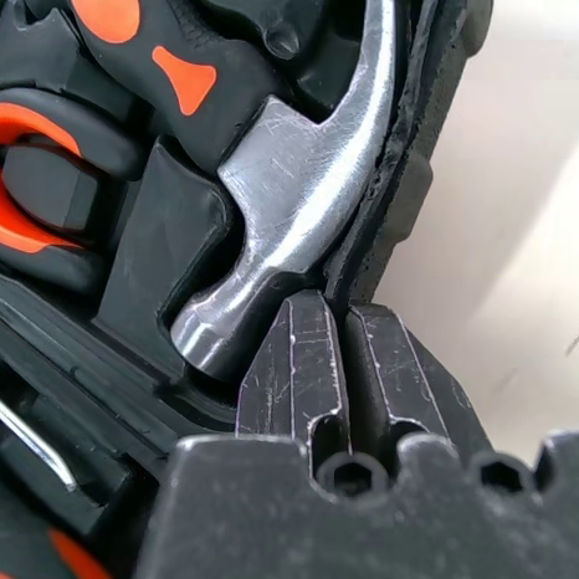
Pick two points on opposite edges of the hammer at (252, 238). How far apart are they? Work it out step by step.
Physical size ~ 8.6 cm
Opposite edges: (175, 347), (395, 37)
Size in the image = sqrt((395 - 175)**2 + (347 - 37)**2) = 380 px
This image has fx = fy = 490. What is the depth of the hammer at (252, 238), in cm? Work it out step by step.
Depth = focal length * physical size / size in the image = 490 * 8.6 / 380 = 11.1 cm
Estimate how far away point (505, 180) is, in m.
0.142
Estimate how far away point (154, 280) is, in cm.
13.0
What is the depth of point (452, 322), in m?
0.133
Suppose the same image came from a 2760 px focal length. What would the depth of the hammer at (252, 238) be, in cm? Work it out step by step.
Depth = focal length * physical size / size in the image = 2760 * 8.6 / 380 = 62.5 cm
